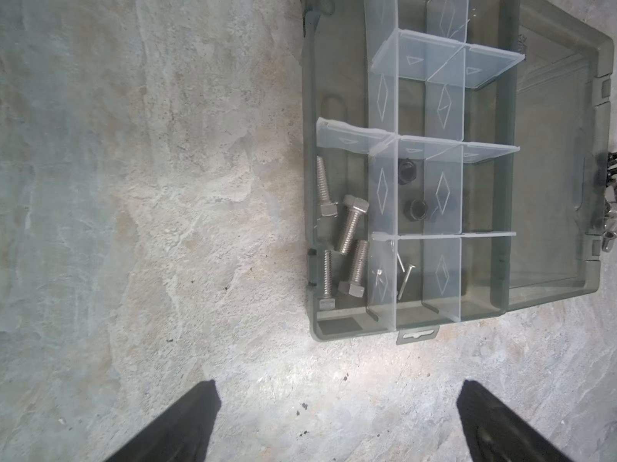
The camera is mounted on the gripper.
I'm teleoperating. How do I nudge the gripper in its own frame to get to the screw at pixel [357, 206]?
Right 16 millimetres, up 10 millimetres, forward 159 millimetres.
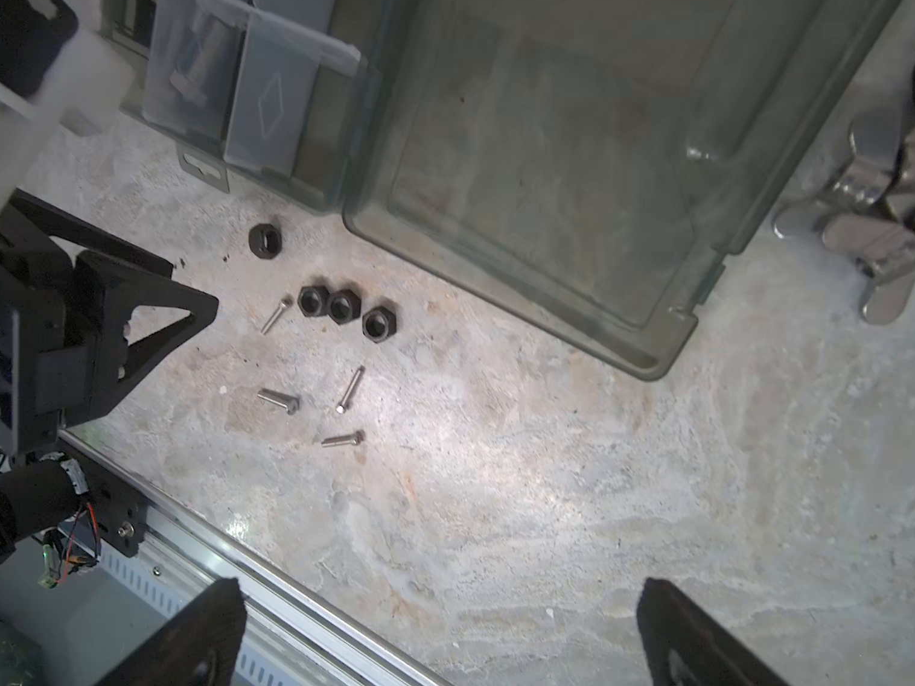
I'm teleoperating. How do I nudge the gripper in its own frame to get to the lid at pixel [605, 118]?
Right 92 millimetres, up 101 millimetres, forward 188 millimetres.
